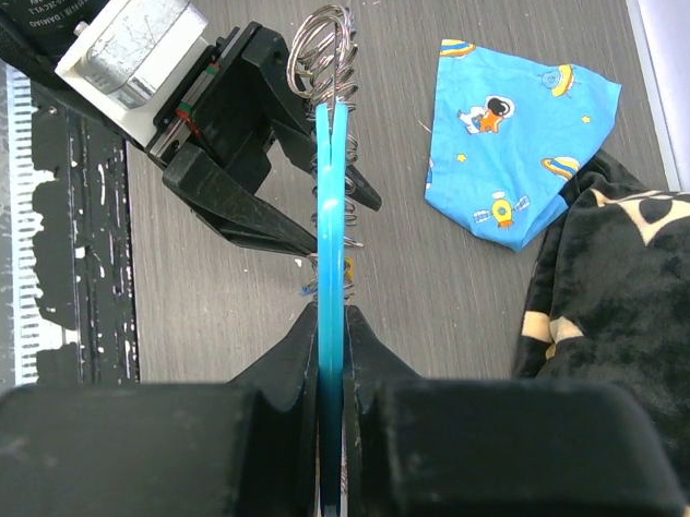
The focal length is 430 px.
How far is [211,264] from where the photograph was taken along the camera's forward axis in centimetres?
50.3

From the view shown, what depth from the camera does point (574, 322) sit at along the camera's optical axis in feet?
1.470

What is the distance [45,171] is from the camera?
0.495 meters

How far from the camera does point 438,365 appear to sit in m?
0.515

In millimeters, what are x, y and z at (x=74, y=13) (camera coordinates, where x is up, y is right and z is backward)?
(115, -126, -198)

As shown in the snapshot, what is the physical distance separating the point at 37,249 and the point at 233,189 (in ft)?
1.293

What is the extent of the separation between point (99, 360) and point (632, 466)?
0.542 m

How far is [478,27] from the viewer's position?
1.939 feet

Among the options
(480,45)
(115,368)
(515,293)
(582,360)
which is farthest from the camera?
(480,45)

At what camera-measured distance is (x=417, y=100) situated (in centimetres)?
56.4

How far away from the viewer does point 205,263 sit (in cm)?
50.3

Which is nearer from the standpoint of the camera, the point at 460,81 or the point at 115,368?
the point at 115,368

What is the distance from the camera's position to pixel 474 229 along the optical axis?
0.530 metres

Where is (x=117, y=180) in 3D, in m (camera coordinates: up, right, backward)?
(0.093, -0.272, -0.505)

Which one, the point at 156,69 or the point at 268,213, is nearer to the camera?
the point at 156,69

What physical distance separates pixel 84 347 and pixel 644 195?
0.659m

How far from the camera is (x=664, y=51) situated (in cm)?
60.5

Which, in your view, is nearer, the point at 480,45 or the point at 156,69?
the point at 156,69

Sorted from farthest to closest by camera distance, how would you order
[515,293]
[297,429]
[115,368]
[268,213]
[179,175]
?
[515,293] > [115,368] > [268,213] > [179,175] > [297,429]

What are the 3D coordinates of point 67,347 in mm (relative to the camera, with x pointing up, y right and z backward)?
(-99, -310, -469)

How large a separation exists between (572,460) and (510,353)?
54.0 cm

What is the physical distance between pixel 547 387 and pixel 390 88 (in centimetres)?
57.9

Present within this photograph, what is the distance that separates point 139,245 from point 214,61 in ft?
1.136
